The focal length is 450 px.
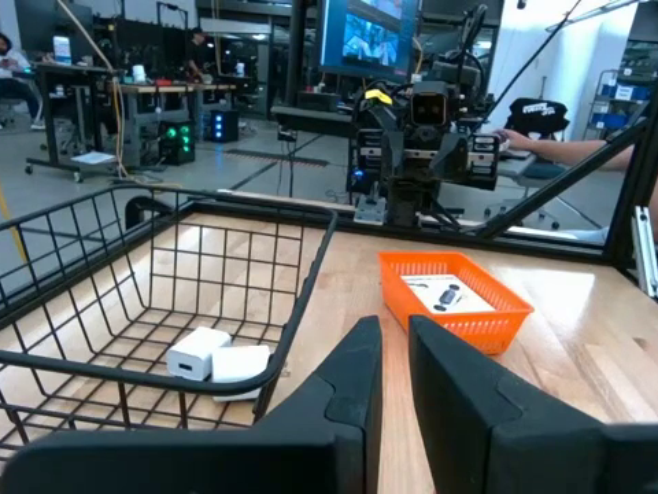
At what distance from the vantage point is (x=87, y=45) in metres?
3.694

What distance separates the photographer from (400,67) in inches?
67.53

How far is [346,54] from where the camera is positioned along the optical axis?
53.98 inches

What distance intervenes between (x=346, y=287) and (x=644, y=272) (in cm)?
45.1

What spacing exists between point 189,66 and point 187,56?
0.379 ft

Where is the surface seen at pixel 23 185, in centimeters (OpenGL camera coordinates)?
(-226.9, 45.4, -339.9)

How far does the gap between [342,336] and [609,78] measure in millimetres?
4603

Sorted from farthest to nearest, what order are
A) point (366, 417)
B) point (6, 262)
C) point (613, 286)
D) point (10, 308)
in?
point (6, 262), point (613, 286), point (10, 308), point (366, 417)

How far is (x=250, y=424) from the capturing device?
31.8cm

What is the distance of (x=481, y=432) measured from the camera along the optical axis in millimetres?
59

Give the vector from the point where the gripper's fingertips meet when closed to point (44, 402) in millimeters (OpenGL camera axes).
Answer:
(-219, -91, -215)

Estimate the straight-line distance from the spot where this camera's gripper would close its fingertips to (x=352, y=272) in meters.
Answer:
0.483

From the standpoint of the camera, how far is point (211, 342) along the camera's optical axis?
36.4 cm

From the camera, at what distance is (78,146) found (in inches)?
153.71

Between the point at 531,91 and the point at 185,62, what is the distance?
10.820ft

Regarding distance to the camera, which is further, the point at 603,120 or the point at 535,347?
the point at 603,120

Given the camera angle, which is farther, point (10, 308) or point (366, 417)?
point (10, 308)

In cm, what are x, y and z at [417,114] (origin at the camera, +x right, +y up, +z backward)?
(11.4, 16.9, -56.6)

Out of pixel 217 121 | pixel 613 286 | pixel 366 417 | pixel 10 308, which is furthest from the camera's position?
pixel 217 121

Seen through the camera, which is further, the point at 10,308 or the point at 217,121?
the point at 217,121

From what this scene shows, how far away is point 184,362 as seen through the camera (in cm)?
34.9

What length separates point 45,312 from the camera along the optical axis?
39.7 centimetres

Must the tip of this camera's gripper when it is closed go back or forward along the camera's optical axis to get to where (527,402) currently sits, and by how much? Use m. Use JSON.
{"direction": "back", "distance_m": 0.047}

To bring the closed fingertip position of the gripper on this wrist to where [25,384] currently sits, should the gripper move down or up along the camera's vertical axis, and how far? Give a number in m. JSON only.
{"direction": "down", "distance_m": 0.083}

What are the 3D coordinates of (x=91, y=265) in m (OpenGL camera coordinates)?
(-0.271, -0.021, -0.518)

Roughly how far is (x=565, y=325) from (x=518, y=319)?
0.458 feet

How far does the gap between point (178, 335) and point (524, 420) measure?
40.3 centimetres
